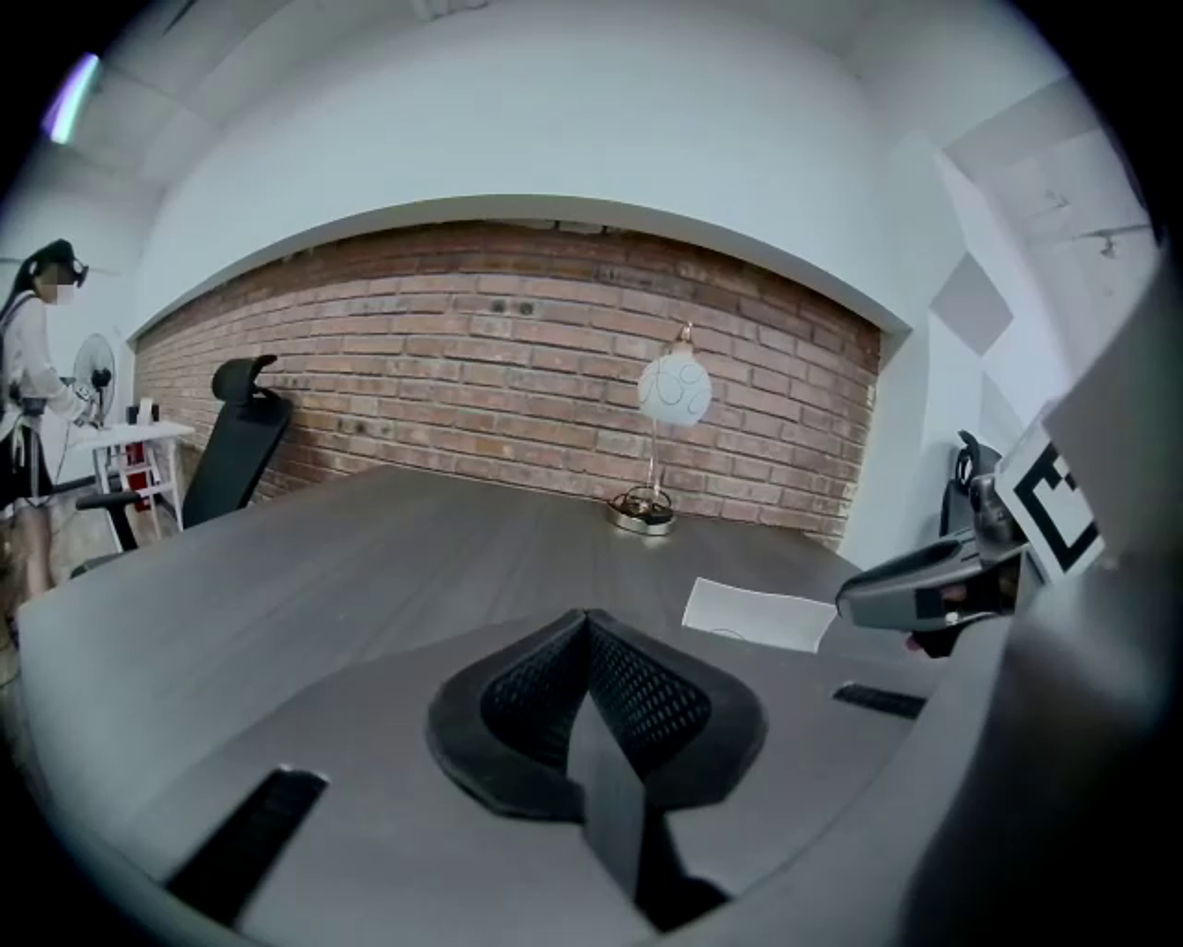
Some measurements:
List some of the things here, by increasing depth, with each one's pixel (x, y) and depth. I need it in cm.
white paper sheet: [775, 620]; 24.2 cm
white table lamp: [673, 389]; 42.8 cm

